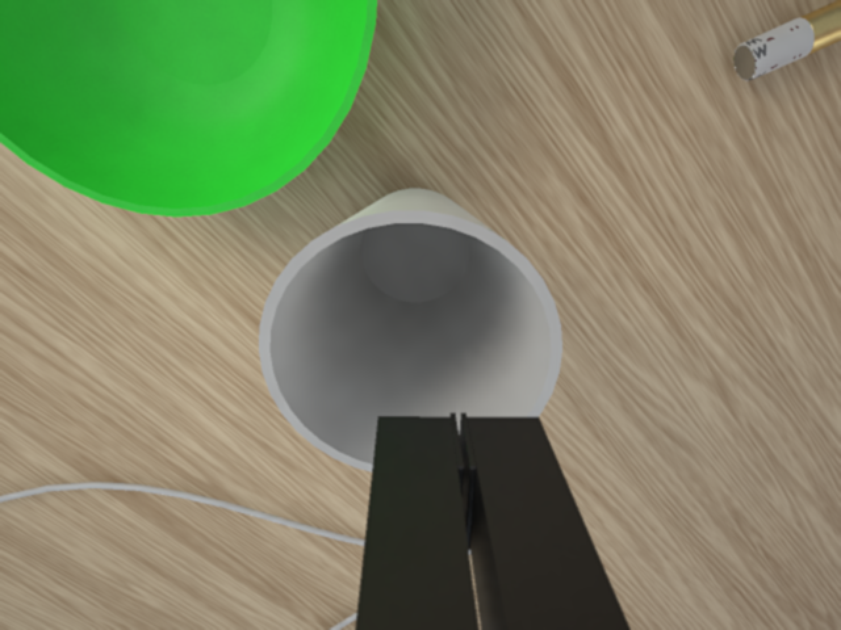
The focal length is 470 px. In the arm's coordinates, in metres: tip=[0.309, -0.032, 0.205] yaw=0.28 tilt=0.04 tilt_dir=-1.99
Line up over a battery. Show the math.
Battery: pixel (789, 42)
Where the gripper would land: (436, 254)
Error right in the picture ~ 0.128 m
Error up in the picture ~ 0.087 m
Picture right, in the arm's axes = (cos(yaw), sin(yaw)) = (cos(0.28), sin(0.28)) = (0.961, 0.276)
Picture up, in the arm's axes = (-sin(yaw), cos(yaw)) = (-0.276, 0.961)
Move = error right * picture right + error up * picture up = 0.128 * (0.961, 0.276) + 0.087 * (-0.276, 0.961) = (0.099, 0.119) m
New position = tip + move = (0.309, -0.032) + (0.099, 0.119) = (0.408, 0.087) m
Distance to move = sqrt(0.099**2 + 0.119**2) = 0.155 m
Lined up before the move (within 0.02 m)? 0.155 >= 0.02, so no
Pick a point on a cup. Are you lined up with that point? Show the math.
Cup: pixel (406, 326)
Where the gripper would land: (436, 254)
Error right in the picture ~ -0.013 m
Error up in the picture ~ -0.026 m
Picture right, in the arm's axes = (cos(yaw), sin(yaw)) = (cos(0.28), sin(0.28)) = (0.961, 0.276)
Picture up, in the arm's axes = (-sin(yaw), cos(yaw)) = (-0.276, 0.961)
Move = error right * picture right + error up * picture up = -0.013 * (0.961, 0.276) + (-0.026) * (-0.276, 0.961) = (-0.005, -0.029) m
New position = tip + move = (0.309, -0.032) + (-0.005, -0.029) = (0.304, -0.061) m
Distance to move = sqrt((-0.005)**2 + (-0.029)**2) = 0.029 m
Lined up (within 0.02 m)? 0.029 >= 0.02, so no
